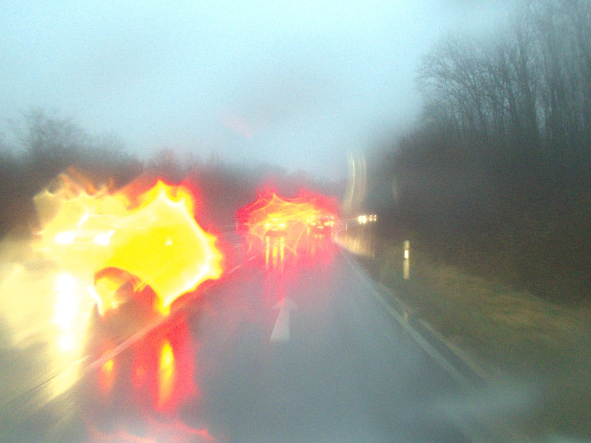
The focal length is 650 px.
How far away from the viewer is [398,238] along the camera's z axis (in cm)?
1628

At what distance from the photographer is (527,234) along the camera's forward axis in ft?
70.4

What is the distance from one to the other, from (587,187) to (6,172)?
37.7 metres

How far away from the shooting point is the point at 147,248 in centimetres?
1145

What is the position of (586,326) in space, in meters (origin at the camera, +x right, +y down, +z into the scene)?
(3.94, 1.36, 8.64)

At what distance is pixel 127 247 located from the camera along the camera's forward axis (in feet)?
37.1

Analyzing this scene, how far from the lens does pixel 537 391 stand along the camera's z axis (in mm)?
5890

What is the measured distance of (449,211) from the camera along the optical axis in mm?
34361

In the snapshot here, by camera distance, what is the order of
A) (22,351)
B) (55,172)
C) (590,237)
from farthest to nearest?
(55,172) → (590,237) → (22,351)

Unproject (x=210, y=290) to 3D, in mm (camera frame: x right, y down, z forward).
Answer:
(-1822, 1414, 13892)

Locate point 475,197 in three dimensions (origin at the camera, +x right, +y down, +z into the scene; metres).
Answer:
(7.86, -1.01, 28.00)

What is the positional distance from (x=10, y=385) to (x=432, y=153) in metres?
40.6

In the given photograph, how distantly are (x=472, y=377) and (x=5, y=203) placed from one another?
34403mm

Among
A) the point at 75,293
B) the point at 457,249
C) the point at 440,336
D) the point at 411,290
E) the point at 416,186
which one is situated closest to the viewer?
the point at 440,336

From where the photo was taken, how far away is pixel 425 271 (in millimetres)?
16217

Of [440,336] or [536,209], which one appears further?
[536,209]

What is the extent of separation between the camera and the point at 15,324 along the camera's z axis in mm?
9350

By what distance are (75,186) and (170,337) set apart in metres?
38.2

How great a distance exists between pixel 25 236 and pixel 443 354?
3160cm

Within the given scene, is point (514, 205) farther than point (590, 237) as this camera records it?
Yes

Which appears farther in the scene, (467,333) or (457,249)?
(457,249)

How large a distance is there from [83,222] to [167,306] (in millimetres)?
11869

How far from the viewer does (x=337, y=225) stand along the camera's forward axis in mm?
53180
